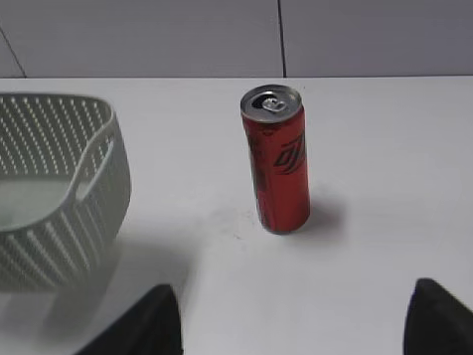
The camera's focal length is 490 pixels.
* **forward reach from the fingertips to the basket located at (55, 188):** 13 inches
* **the can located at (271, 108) separation from fingertips:** 12 inches
* **left or right from the fingertips to the basket:** left
